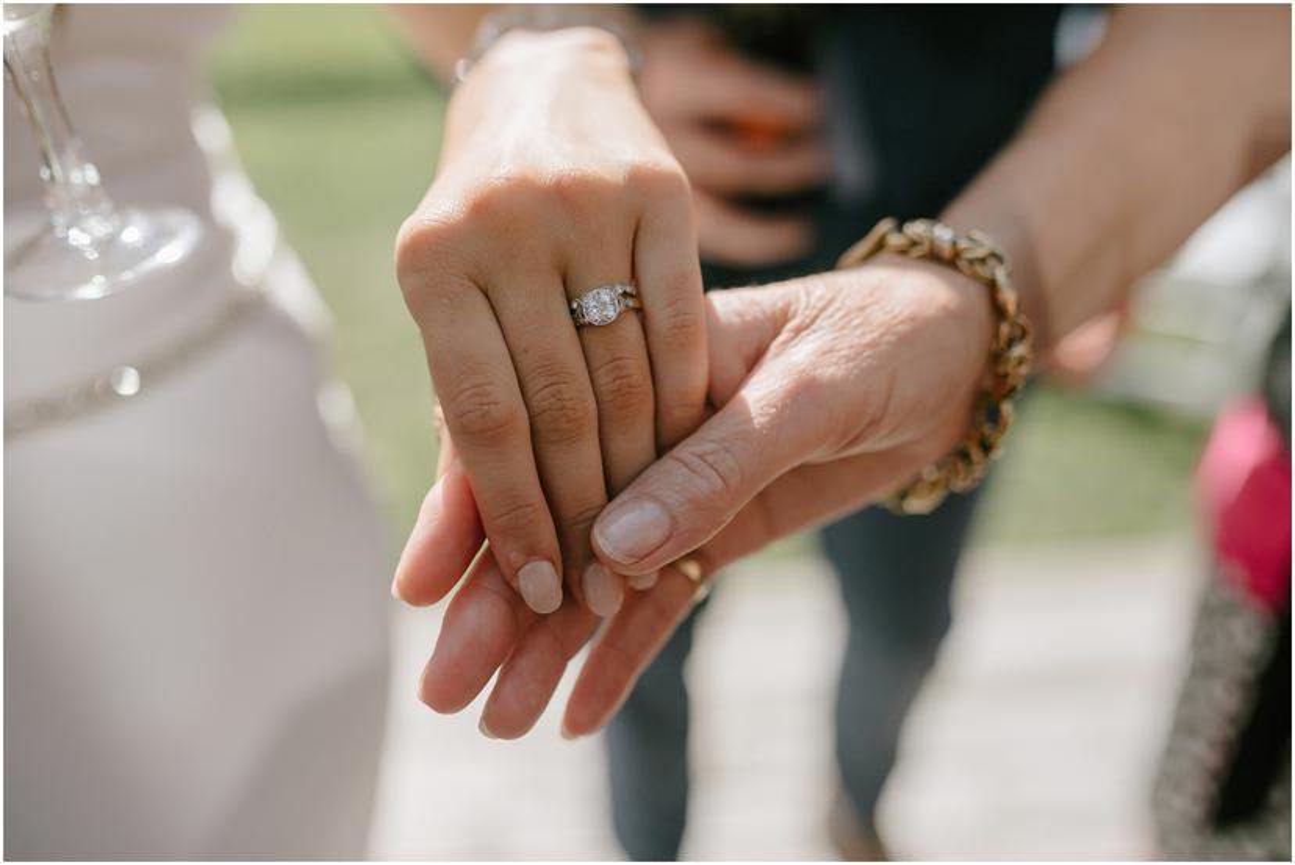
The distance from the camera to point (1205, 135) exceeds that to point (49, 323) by 7.5 cm.
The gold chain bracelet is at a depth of 44.8 cm.
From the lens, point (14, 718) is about 42.0 cm away.
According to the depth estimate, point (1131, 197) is 48.1 cm from the camera.
